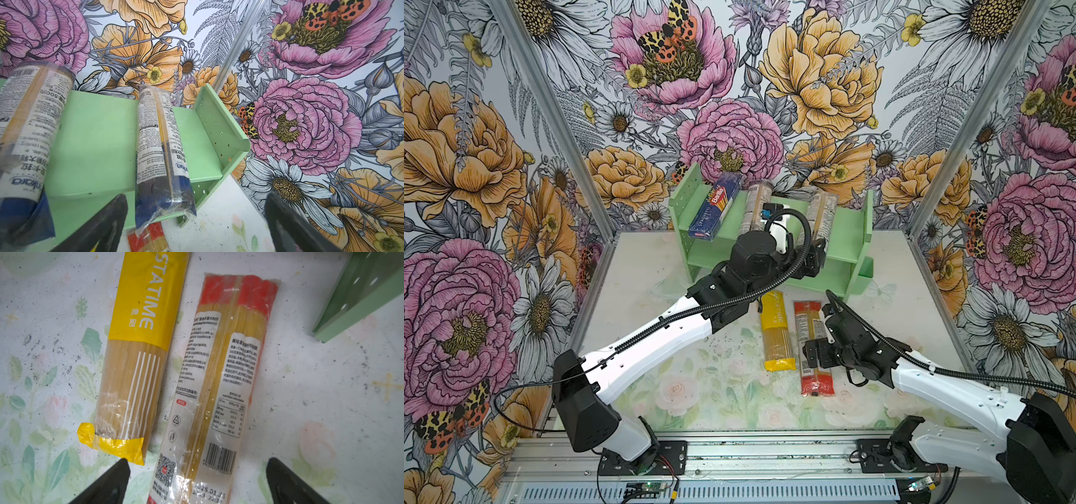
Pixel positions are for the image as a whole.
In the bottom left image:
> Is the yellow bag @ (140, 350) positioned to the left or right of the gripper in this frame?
Going by the photo, left.
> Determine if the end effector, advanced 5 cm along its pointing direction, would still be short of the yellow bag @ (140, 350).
Yep.
